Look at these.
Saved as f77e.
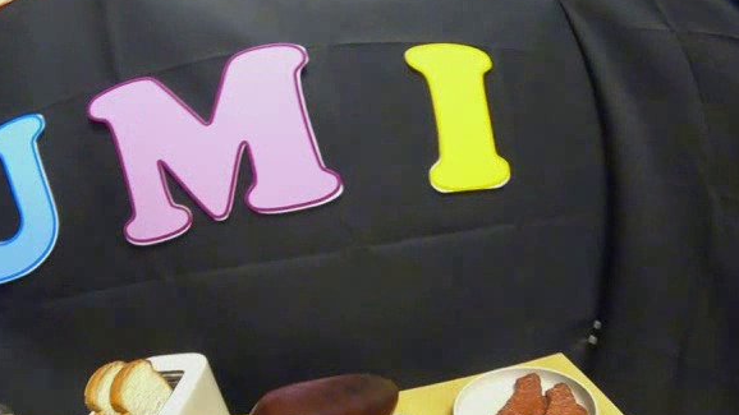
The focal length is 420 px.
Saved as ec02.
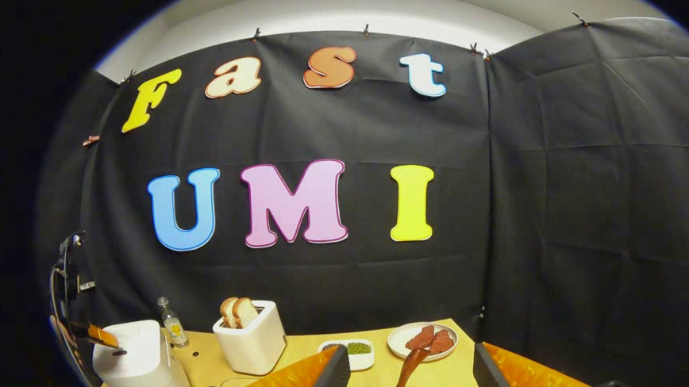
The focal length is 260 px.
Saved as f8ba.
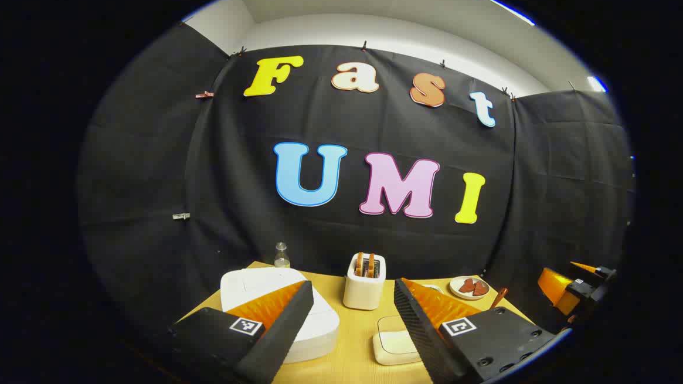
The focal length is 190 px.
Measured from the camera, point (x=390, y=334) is 36.7 centimeters away.
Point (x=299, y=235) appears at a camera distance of 81.2 centimeters.
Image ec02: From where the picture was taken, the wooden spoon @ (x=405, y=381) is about 28.9 centimeters away.
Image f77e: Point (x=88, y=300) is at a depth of 54.8 centimeters.
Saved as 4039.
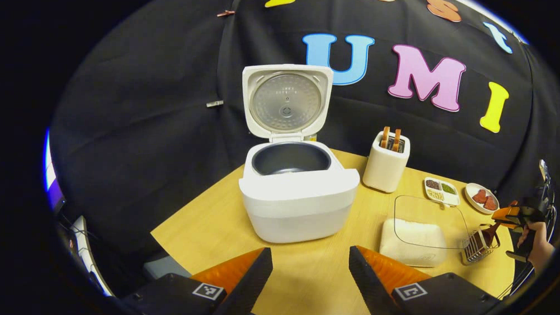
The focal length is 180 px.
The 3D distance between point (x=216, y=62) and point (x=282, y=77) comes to 68.2 centimeters.
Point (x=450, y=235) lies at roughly 28.3 centimeters from the camera.
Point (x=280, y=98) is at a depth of 47.3 centimeters.
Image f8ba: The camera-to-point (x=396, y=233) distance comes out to 76.4 centimeters.
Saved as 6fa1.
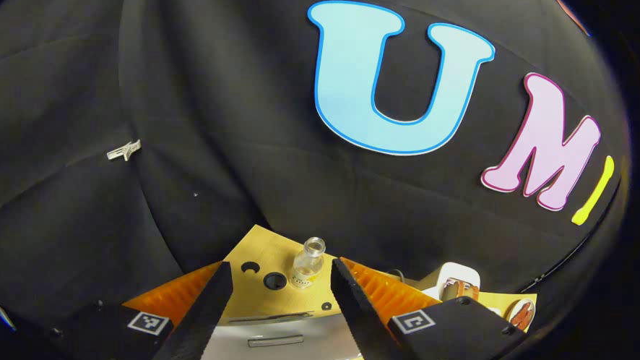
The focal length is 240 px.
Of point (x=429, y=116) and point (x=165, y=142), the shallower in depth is point (x=429, y=116).
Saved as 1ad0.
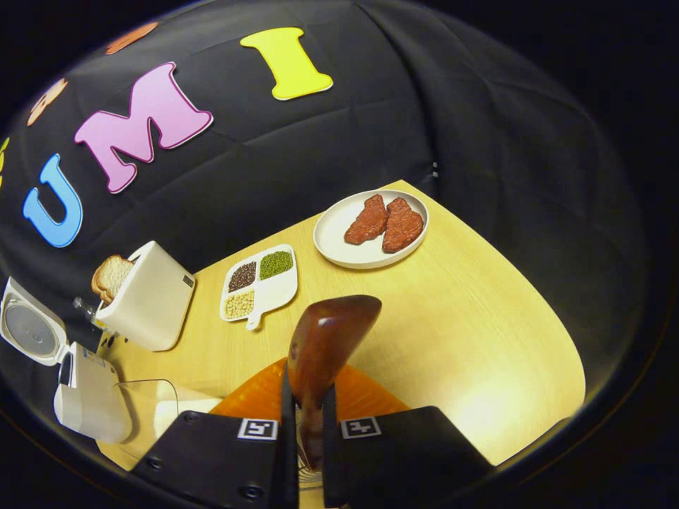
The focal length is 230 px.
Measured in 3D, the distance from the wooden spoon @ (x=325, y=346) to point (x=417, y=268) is 25.4 centimeters.
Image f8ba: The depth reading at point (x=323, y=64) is 77.4 centimeters.
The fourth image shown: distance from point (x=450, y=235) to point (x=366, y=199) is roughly 32.2 centimeters
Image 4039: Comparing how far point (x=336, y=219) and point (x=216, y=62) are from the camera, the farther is point (x=216, y=62).
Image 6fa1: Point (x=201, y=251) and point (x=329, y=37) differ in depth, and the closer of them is point (x=329, y=37).
